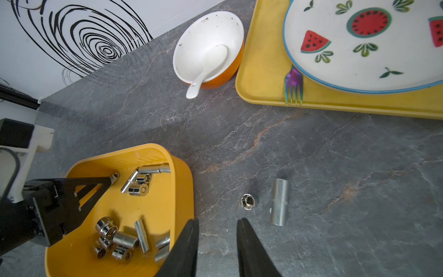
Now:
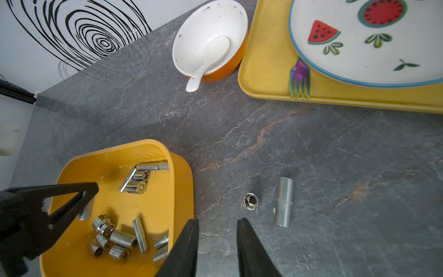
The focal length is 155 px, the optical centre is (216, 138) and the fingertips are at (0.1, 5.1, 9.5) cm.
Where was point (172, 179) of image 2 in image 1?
[173, 181]
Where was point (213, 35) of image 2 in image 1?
[211, 43]
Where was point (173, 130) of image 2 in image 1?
[174, 135]
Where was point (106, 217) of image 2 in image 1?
[108, 219]
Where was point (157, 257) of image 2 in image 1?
[159, 256]
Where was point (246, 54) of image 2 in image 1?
[243, 61]
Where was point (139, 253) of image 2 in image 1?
[141, 253]
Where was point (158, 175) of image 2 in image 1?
[160, 178]
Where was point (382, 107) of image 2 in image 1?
[370, 112]
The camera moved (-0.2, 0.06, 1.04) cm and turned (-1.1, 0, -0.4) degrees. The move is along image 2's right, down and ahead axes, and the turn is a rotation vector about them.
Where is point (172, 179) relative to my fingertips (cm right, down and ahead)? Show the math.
Match in image 1: (173, 181)
Lens distortion: small
With the camera's turn undone = (173, 181) rotated by (1.1, 0, 0.4) degrees = (173, 178)
Parallax in x = 173 - 172 = 1 px, too small to triangulate
Estimated depth ~ 17.0 cm
Right of the camera ~ -4.8 cm
Down from the camera ~ 4.2 cm
Offset = (right, down, depth) - fingertips = (-4.8, 4.2, 17.0) - (0.1, 5.1, 9.5) = (-4.9, -0.9, 7.5) cm
Would closing now pinch that exact spot? no
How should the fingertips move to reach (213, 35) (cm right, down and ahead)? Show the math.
Match in image 1: (211, 43)
Lens distortion: small
With the camera's turn undone = (211, 43) rotated by (1.1, 0, 0.4) degrees = (212, 39)
Parallax in y = 39 - 35 = 4 px, too small to triangulate
Estimated depth ~ 25.9 cm
Right of the camera ~ -0.6 cm
Down from the camera ~ -16.0 cm
Offset = (right, down, depth) - fingertips = (-0.6, -16.0, 25.9) - (0.1, 5.1, 9.5) = (-0.7, -21.1, 16.4) cm
Would closing now pinch that exact spot? no
